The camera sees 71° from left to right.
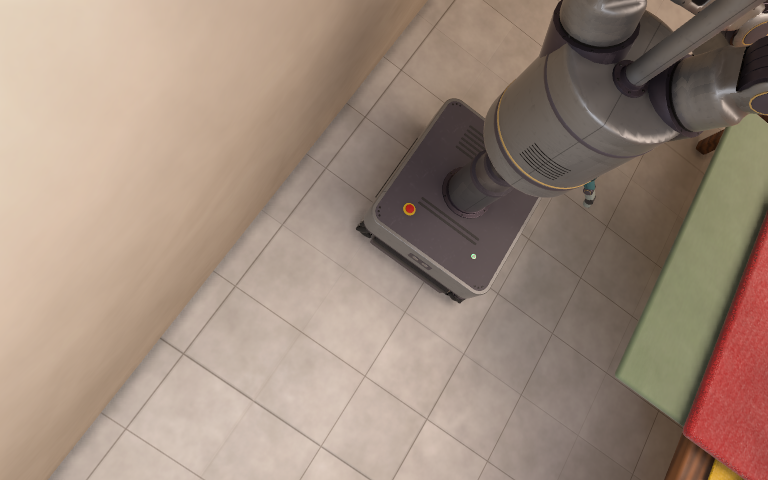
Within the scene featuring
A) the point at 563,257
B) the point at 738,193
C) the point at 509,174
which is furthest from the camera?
the point at 563,257

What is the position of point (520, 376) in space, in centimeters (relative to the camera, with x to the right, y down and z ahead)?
(56.9, 56.9, 224.6)

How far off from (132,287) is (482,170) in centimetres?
111.2

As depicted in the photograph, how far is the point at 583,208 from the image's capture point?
2514 mm

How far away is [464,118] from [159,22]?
5.502 ft

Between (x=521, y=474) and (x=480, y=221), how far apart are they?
1.031 metres

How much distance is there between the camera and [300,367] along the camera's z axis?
202.2 centimetres

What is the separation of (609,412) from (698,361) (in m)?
0.773

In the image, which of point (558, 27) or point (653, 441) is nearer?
point (558, 27)

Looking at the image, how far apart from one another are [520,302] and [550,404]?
438mm

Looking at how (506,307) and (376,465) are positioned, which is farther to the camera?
(506,307)

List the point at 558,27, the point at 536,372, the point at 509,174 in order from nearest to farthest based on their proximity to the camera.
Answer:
the point at 558,27 → the point at 509,174 → the point at 536,372

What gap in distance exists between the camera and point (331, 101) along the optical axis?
192.0 cm

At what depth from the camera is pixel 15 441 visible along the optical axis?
1103 mm

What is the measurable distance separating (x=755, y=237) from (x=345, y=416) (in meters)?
1.561

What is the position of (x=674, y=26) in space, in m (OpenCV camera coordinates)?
(1.581, -1.162, 2.932)

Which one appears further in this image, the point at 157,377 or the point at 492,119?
the point at 157,377

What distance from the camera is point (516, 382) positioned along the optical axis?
223.5 centimetres

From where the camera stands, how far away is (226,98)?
89.9 cm

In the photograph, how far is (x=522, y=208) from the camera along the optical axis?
6.904 ft

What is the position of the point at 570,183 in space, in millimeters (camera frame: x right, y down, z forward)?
(492, -149, 1421)

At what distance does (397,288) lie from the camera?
2.190 m

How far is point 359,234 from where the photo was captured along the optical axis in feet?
7.212
